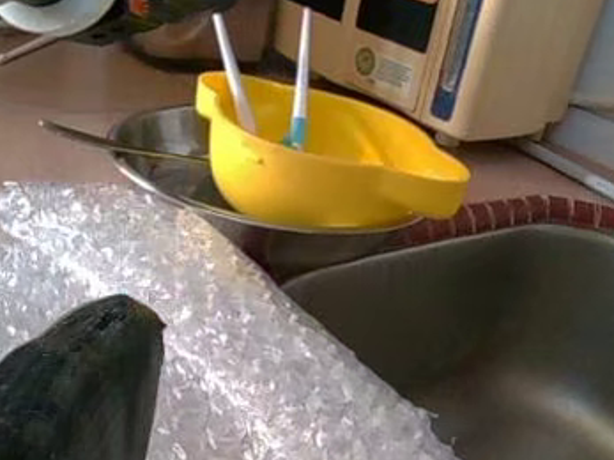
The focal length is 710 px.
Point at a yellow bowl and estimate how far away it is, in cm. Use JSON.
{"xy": [370, 170], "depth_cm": 29.8}
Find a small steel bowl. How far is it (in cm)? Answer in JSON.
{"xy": [287, 252], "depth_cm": 32.4}
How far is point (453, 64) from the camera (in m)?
0.473
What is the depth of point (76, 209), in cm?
27.8
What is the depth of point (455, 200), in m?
0.313
